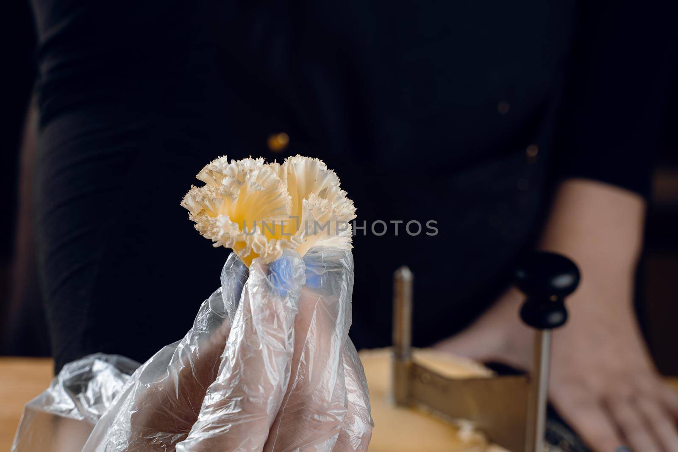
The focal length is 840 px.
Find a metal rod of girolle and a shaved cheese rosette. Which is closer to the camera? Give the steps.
Metal rod of girolle: at (402, 333), depth ≈ 46.8 cm
Shaved cheese rosette: at (270, 206), depth ≈ 27.8 cm
Depths: 27.8 < 46.8
Answer: shaved cheese rosette
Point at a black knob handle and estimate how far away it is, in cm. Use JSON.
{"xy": [546, 289], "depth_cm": 37.4}
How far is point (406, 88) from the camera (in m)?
0.576
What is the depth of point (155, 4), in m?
0.466
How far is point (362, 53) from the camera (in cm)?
56.1
